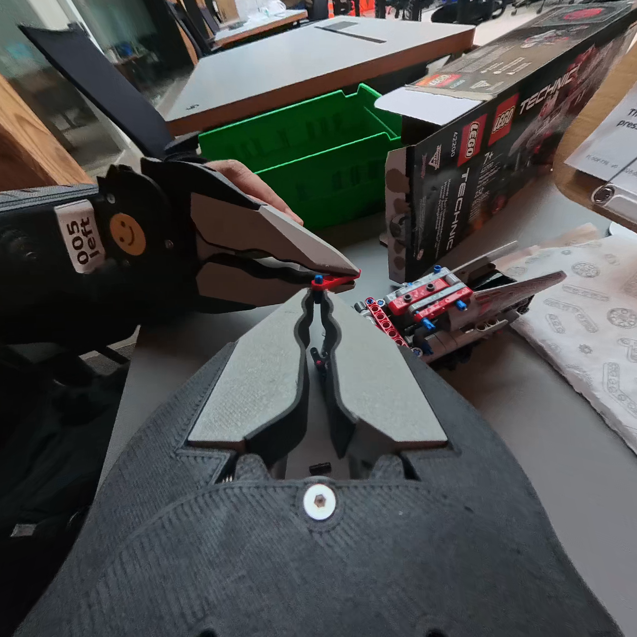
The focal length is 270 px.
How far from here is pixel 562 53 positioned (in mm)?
229

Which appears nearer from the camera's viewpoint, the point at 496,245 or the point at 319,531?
the point at 319,531

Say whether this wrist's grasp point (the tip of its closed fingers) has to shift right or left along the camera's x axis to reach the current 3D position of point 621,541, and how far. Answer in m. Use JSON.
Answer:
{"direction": "right", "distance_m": 0.170}

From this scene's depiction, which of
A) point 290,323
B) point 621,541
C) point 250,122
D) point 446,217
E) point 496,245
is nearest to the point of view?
point 290,323

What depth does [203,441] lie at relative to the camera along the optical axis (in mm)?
64

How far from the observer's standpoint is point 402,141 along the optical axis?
293mm

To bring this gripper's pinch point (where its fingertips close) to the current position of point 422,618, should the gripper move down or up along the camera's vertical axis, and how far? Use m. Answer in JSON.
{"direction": "down", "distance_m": 0.056}

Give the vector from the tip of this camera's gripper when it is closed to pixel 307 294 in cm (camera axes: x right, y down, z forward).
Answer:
(-0.5, 0.3, -2.5)

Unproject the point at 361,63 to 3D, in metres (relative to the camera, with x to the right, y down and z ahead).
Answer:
(0.098, -0.584, 0.612)

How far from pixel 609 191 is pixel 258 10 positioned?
12.918ft

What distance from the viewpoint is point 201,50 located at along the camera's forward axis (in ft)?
8.25

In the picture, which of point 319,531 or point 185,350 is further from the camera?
point 185,350

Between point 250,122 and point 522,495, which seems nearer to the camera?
point 522,495

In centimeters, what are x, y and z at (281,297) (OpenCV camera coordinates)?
(-2.3, -1.3, 16.3)

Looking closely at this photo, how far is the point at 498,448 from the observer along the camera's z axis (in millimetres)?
64

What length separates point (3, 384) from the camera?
0.26m

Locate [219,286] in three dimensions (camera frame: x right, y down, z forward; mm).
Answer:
(-64, -20, 171)

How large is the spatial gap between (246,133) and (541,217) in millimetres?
445

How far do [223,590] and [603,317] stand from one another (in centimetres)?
29.8

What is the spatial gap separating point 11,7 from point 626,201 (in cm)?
515.0

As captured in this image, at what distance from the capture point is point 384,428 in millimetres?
67

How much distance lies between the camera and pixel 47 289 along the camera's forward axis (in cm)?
13.2

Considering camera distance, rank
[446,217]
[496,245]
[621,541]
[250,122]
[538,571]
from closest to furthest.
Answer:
[538,571] < [621,541] < [446,217] < [496,245] < [250,122]

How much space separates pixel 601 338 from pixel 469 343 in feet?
0.37

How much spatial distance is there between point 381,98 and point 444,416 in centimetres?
28.3

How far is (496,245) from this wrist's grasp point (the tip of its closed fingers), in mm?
258

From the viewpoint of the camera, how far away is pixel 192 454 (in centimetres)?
6.1
